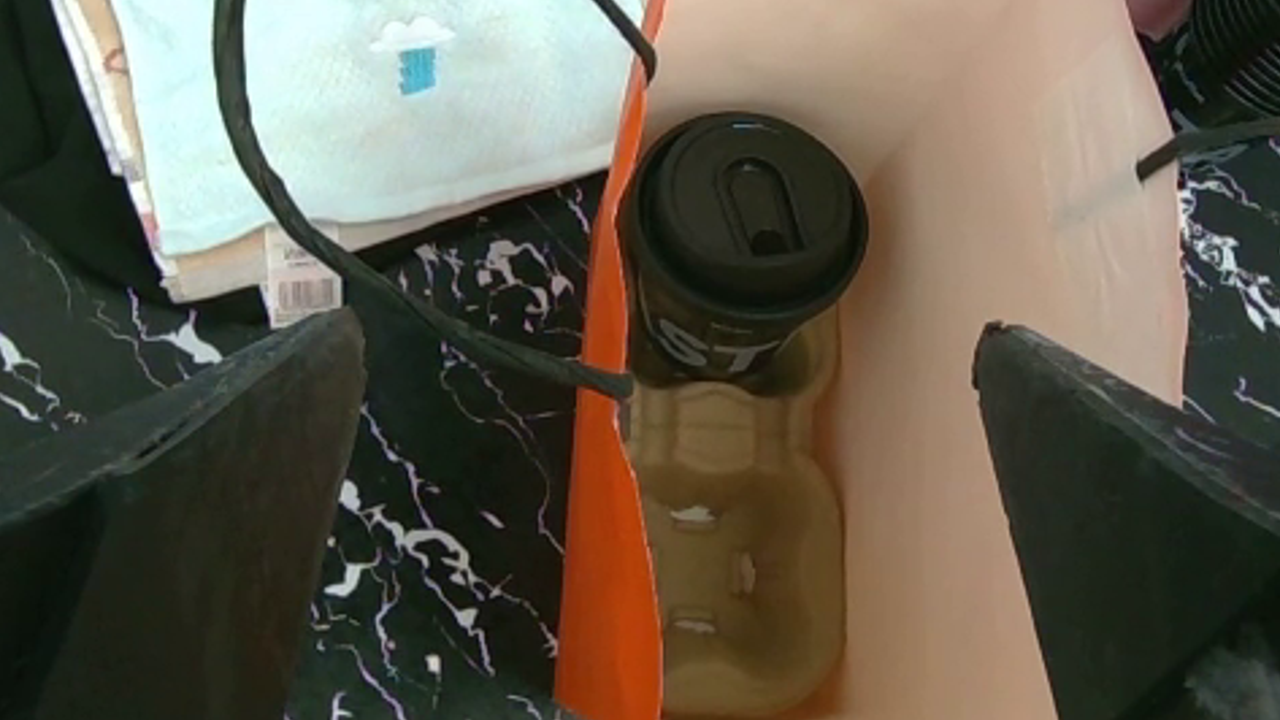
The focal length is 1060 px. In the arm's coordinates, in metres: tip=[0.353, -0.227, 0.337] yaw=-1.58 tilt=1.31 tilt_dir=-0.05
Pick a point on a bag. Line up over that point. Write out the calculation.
Bag: pixel (910, 4)
Where the gripper would land: (533, 581)
Offset right in the picture: about 0.094 m
Offset up in the picture: about 0.156 m
Picture right, in the arm's axes = (cos(yaw), sin(yaw)) = (cos(-1.58), sin(-1.58)) = (-0.009, -1.000)
Picture up, in the arm's axes = (-sin(yaw), cos(yaw)) = (1.000, -0.009)
Move = offset right * picture right + offset up * picture up = 0.094 * (-0.009, -1.000) + 0.156 * (1.000, -0.009) = (0.155, -0.095) m
New position = tip + move = (0.353, -0.227) + (0.155, -0.095) = (0.508, -0.322) m
Distance to move = sqrt(0.155^2 + (-0.095)^2) = 0.182 m
Lined up to begin with (within 0.02 m)? 0.182 >= 0.02, so no
